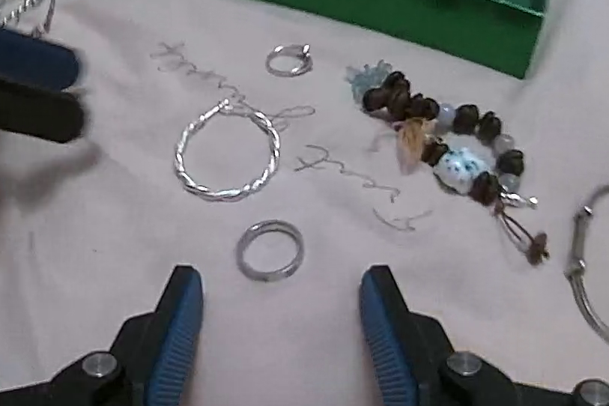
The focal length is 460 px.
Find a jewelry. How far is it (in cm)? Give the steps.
Position in the image: (224, 108)
Edges: (182, 184), (272, 124)
Apparent span = sqrt((272 - 182)**2 + (184 - 124)**2) = 108 px
Actual span ~ 4.0 cm
Depth = focal length * actual span / apparent span = 460 * 4.0 / 108 = 17.0 cm
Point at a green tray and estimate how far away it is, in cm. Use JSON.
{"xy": [491, 23], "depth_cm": 17.5}
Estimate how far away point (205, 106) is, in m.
0.18
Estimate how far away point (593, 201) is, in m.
0.14
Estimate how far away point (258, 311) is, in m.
0.12
